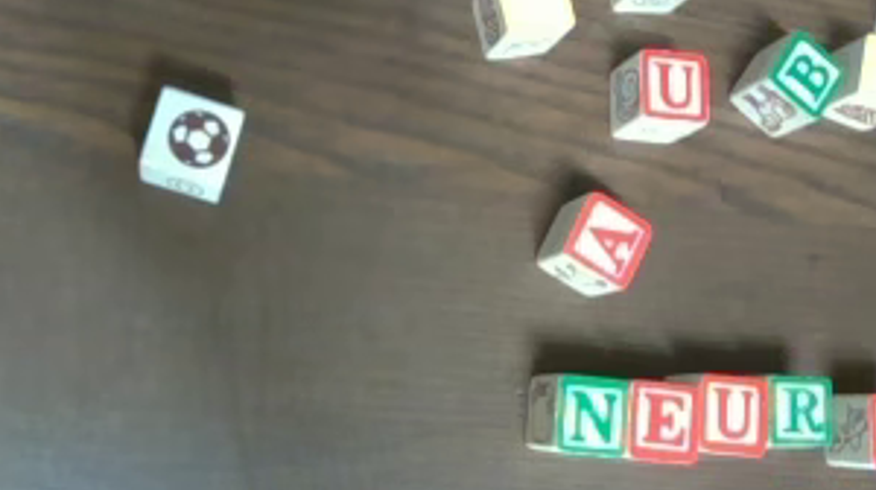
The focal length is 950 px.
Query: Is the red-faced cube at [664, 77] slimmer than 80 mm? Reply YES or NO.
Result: YES
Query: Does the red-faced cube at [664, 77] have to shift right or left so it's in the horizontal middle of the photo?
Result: left
